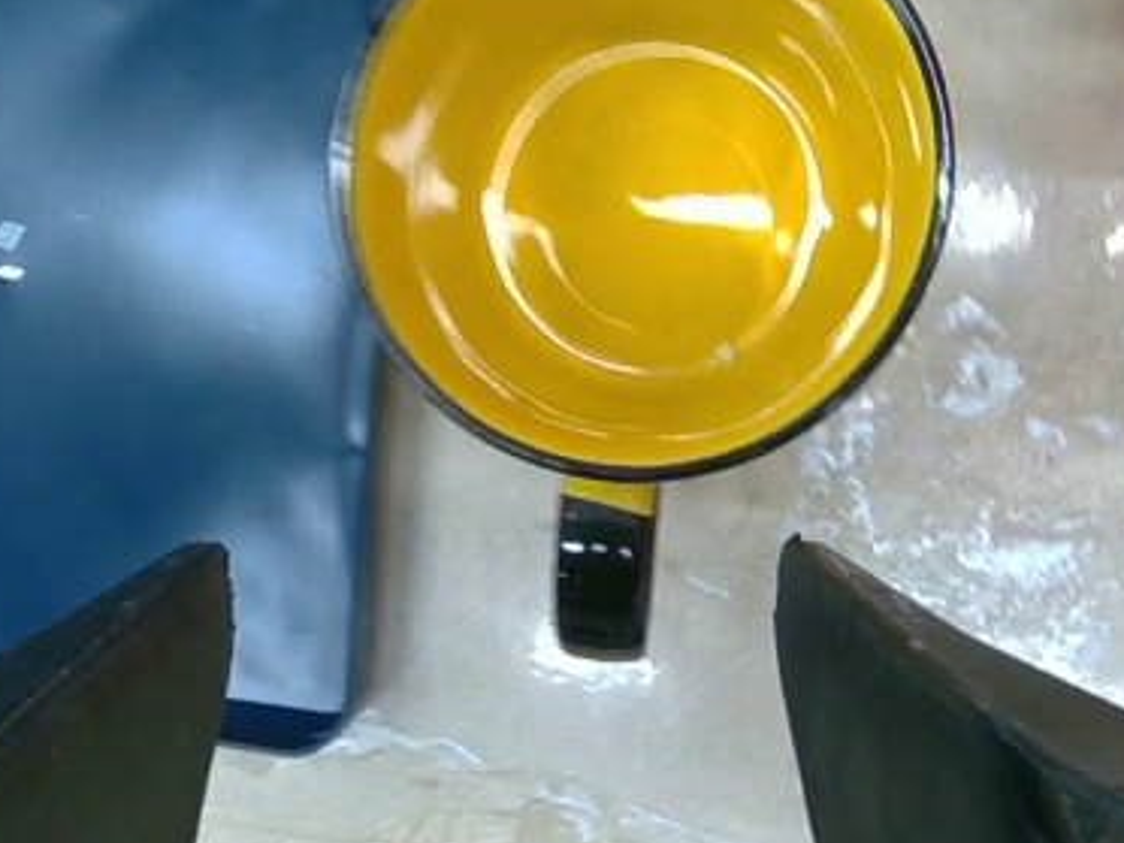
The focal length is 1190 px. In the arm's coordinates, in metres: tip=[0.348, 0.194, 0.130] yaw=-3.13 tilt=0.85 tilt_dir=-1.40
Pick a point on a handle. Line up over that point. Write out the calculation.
Handle: pixel (602, 551)
Where the gripper would land: (544, 532)
Error right in the picture: about 0.010 m
Error up in the picture: about -0.003 m
Picture right, in the arm's axes = (cos(yaw), sin(yaw)) = (cos(-3.13), sin(-3.13)) = (-1.000, -0.012)
Picture up, in the arm's axes = (-sin(yaw), cos(yaw)) = (0.012, -1.000)
Move = error right * picture right + error up * picture up = 0.010 * (-1.000, -0.012) + (-0.003) * (0.012, -1.000) = (-0.010, 0.003) m
New position = tip + move = (0.348, 0.194) + (-0.010, 0.003) = (0.338, 0.197) m
Length of the move = sqrt((-0.010)^2 + 0.003^2) = 0.010 m
Already lined up (within 0.02 m)? 0.010 < 0.02, so yes
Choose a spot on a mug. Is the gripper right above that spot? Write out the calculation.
Mug: pixel (645, 164)
Where the gripper would land: (544, 532)
Error right in the picture: about 0.012 m
Error up in the picture: about 0.067 m
Picture right, in the arm's axes = (cos(yaw), sin(yaw)) = (cos(-3.13), sin(-3.13)) = (-1.000, -0.012)
Picture up, in the arm's axes = (-sin(yaw), cos(yaw)) = (0.012, -1.000)
Move = error right * picture right + error up * picture up = 0.012 * (-1.000, -0.012) + 0.067 * (0.012, -1.000) = (-0.011, -0.067) m
New position = tip + move = (0.348, 0.194) + (-0.011, -0.067) = (0.337, 0.127) m
Length of the move = sqrt((-0.011)^2 + (-0.067)^2) = 0.068 m
Lined up (within 0.02 m)? 0.068 >= 0.02, so no
